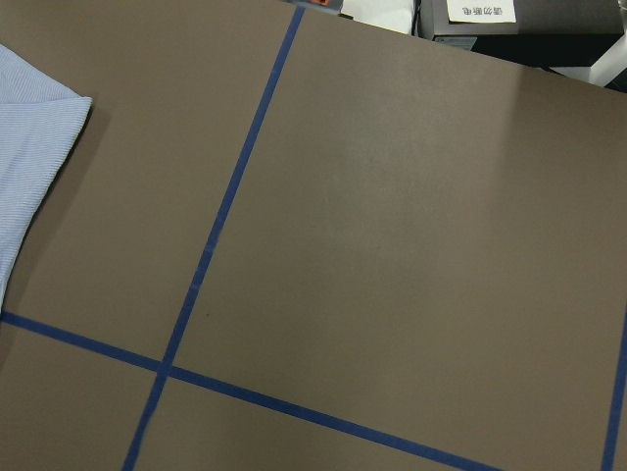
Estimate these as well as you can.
The spot at pixel 46,274 — depth? Give it in inches.
Answer:
17.0 in.
What's the 3D distance the spot at pixel 163,170 to the spot at pixel 403,113? Give it in inches.
Answer:
9.9 in.
What is the distance between the camera and the spot at pixel 403,113? Give it in inches.
Answer:
18.5 in.
Give me the difference in range between the spot at pixel 579,67 and the spot at pixel 163,170, the first being farther. Give it in inches.
Answer:
5.5 in.
For this image, determine the depth of the spot at pixel 552,288. Give it in inches.
Answer:
16.9 in.
What is the depth value of the spot at pixel 358,165? Give it in inches.
Answer:
18.0 in.
Please report the distance between the lens and the spot at pixel 359,52. Give it in inches.
Answer:
19.1 in.
Let me check the distance from the spot at pixel 359,52 to the spot at pixel 46,274. Give it in inches.
Answer:
15.2 in.
